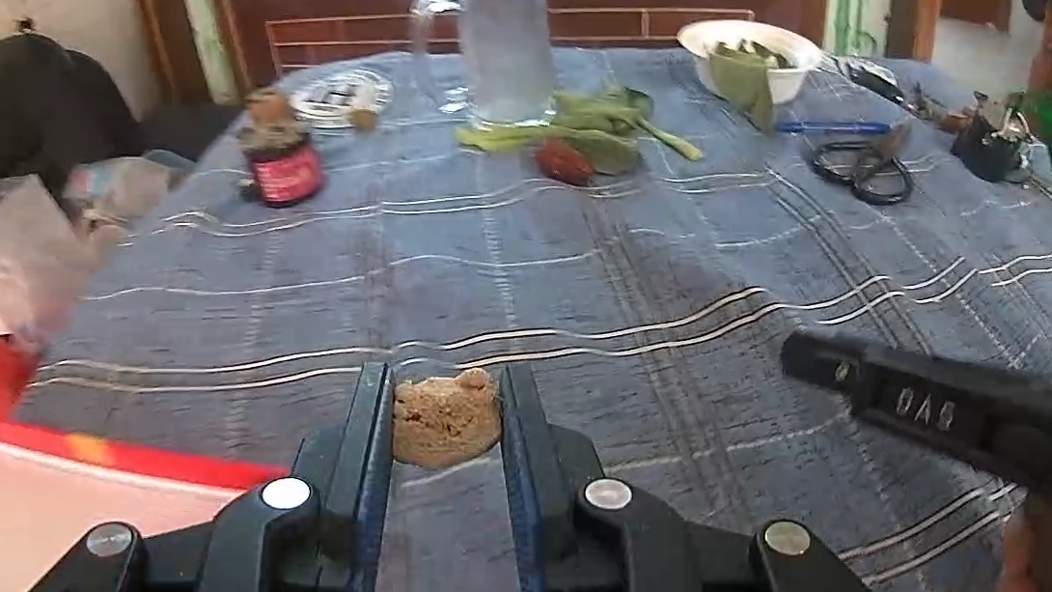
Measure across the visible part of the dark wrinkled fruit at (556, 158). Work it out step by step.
True span ≈ 4.7 cm
Opposite edges: (537, 148), (591, 178)
Apparent span = √((591 − 537)² + (178 − 148)²) = 62 px
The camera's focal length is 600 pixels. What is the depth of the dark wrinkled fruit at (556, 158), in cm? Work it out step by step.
Distance from the camera = focal length × true span ÷ apparent span = 600 × 4.7 ÷ 62 = 45.5 cm
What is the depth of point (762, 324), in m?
0.281
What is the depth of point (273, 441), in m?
0.272
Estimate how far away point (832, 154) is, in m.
0.437
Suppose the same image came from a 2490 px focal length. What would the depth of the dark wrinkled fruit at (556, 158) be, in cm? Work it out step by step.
Distance from the camera = focal length × true span ÷ apparent span = 2490 × 4.7 ÷ 62 = 188.8 cm
